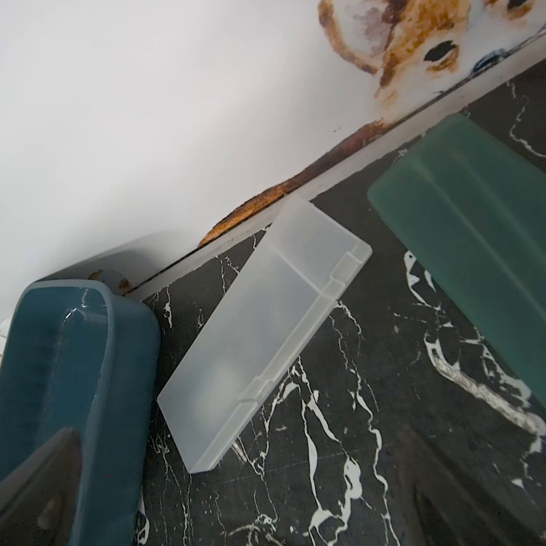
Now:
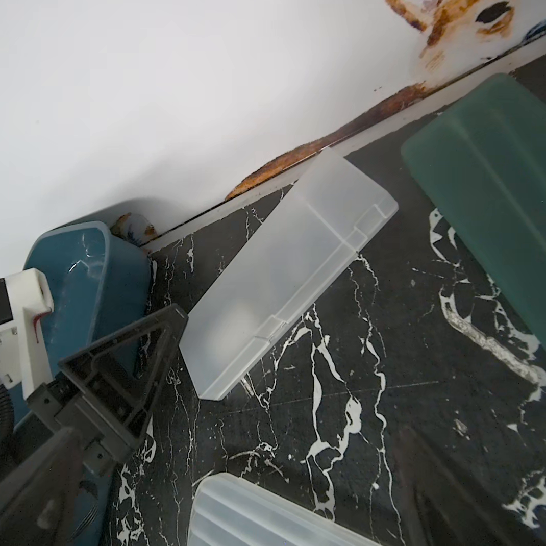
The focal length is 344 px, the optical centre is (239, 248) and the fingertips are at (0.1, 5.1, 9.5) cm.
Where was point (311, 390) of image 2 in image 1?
[306, 452]
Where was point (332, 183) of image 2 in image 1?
[302, 232]
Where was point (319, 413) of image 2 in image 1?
[316, 477]
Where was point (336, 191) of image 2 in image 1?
[307, 240]
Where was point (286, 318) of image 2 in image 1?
[271, 377]
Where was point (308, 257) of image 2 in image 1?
[288, 309]
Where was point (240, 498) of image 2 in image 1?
out of view
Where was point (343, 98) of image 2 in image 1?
[304, 142]
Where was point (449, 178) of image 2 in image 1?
[418, 221]
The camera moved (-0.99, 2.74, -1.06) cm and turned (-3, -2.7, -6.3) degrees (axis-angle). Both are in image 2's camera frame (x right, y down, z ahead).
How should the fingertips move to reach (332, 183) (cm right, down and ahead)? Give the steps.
Match in image 1: (302, 232)
Lens distortion: small, but non-square pixels can throw off triangulation
Estimated depth ≈ 26.0 cm
Right of the camera ≈ 7.1 cm
Down from the camera ≈ -4.5 cm
From the fingertips = (right, down, depth) - fingertips = (7.1, -4.5, 26.0) - (0.1, 5.1, 9.5) = (7.0, -9.6, 16.5) cm
Between the fingers? no
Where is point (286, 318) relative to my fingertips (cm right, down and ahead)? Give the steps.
Match in image 1: (271, 377)
Lens distortion: small, but non-square pixels can throw off triangulation
Estimated depth ≈ 26.4 cm
Right of the camera ≈ 3.6 cm
Down from the camera ≈ 5.1 cm
From the fingertips = (right, down, depth) - fingertips = (3.6, 5.1, 26.4) - (0.1, 5.1, 9.5) = (3.5, 0.0, 16.9) cm
Between the fingers? no
